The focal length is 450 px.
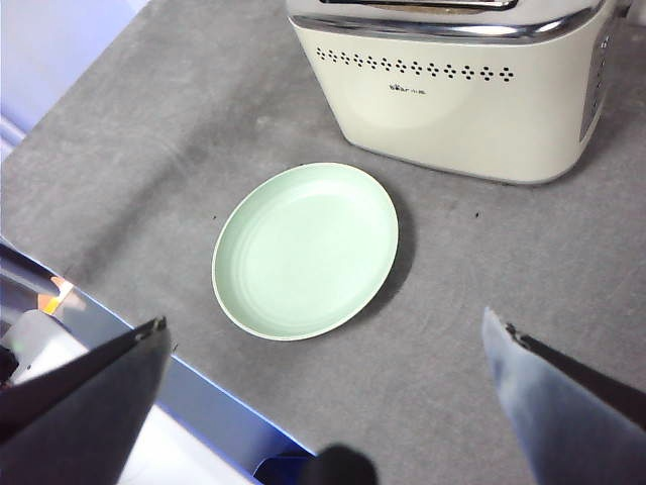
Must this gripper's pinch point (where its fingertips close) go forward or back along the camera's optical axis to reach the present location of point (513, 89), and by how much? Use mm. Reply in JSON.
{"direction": "forward", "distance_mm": 186}

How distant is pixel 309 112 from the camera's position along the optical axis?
579mm

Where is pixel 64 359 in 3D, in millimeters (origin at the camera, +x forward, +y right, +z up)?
(516, -301, -133)

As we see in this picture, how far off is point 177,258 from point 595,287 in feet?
1.399

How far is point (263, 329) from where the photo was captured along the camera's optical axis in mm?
428

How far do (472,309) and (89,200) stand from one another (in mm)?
538

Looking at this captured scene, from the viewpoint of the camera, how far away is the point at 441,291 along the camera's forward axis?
0.404 metres

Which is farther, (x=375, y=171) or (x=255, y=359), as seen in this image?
(x=375, y=171)

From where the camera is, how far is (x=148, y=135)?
0.670 meters

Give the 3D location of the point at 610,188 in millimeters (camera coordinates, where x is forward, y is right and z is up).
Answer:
(399, 243, 46)

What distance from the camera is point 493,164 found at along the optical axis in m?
0.402

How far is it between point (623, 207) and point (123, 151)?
63.0cm

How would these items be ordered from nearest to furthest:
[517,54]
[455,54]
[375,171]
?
[517,54], [455,54], [375,171]

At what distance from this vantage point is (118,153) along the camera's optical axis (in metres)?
0.673

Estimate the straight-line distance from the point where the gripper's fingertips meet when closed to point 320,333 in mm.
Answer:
270

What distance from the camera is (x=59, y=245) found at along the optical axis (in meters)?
0.615

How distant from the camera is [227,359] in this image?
447 millimetres

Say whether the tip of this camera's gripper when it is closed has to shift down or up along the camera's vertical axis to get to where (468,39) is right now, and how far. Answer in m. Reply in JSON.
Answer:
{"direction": "up", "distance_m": 0.158}

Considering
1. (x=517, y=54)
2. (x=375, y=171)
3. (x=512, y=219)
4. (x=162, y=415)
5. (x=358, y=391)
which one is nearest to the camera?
(x=517, y=54)

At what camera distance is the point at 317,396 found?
1.306 feet

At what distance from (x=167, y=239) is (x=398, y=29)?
36.8 centimetres

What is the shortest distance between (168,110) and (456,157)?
0.462 meters

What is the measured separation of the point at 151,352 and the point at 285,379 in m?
0.317

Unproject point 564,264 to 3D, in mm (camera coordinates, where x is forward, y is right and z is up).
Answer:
(380, 194, -19)

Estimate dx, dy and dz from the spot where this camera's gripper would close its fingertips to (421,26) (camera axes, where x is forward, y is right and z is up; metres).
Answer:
(0.181, 0.062, 0.174)

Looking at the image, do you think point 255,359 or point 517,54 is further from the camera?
point 255,359

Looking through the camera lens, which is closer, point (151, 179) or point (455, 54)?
point (455, 54)
